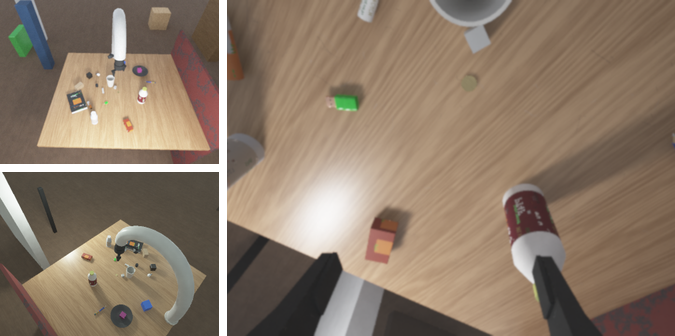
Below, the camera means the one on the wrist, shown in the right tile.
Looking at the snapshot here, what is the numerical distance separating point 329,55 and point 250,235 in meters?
1.62

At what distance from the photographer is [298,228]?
18.12 inches

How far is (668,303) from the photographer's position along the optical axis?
0.50 metres

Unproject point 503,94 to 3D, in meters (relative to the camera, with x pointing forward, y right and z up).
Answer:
(0.310, 0.064, 0.087)

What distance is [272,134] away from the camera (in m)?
0.36

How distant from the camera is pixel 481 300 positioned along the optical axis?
1.871ft

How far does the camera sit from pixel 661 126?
324mm

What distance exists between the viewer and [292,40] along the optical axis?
0.29 meters

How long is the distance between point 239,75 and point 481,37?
0.892 ft

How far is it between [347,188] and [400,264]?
0.645 ft

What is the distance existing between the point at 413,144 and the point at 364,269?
1.012 ft

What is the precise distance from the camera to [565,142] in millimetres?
342

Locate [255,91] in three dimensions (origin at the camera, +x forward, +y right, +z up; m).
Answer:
(0.322, -0.235, 0.093)

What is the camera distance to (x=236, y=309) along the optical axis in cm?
197.3

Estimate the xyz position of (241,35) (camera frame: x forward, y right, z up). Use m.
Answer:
(0.288, -0.225, 0.142)

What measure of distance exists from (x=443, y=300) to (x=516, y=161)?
0.38 meters

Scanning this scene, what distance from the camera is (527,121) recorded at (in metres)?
0.33
